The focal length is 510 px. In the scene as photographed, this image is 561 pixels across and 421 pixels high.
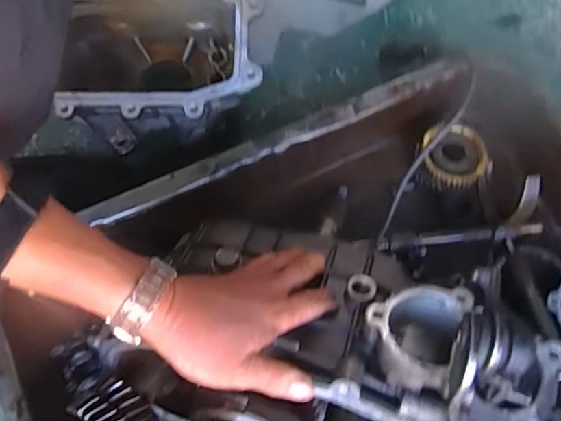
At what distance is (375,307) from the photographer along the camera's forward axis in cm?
38.3

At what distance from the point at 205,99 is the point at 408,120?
25.6 cm

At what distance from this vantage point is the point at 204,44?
2.088 ft

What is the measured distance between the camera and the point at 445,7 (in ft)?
2.35

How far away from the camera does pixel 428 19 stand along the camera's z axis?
71.0cm

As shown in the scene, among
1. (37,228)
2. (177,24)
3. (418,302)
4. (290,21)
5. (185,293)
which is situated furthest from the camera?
(290,21)

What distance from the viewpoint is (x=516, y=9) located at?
71.8 centimetres

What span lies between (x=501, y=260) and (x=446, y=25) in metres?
0.34

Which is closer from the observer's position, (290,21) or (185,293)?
(185,293)

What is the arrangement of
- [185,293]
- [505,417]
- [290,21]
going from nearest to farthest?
[185,293], [505,417], [290,21]

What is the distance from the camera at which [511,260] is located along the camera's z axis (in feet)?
1.90

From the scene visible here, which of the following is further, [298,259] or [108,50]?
[108,50]

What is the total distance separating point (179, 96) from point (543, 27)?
1.730 feet

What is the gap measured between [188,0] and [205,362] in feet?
1.35

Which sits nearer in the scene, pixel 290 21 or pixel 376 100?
pixel 376 100

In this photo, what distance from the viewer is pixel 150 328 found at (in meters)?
0.34

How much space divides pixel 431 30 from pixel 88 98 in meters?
0.47

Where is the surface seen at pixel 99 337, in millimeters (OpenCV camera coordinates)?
(-147, 103, 416)

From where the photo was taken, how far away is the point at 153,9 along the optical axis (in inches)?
23.42

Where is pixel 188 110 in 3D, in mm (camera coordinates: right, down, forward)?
(-95, -102, 523)

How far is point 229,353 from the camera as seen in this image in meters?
0.34

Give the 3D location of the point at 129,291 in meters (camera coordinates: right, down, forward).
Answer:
(-0.096, 0.052, 0.325)

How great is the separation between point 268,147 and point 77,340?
0.29 meters
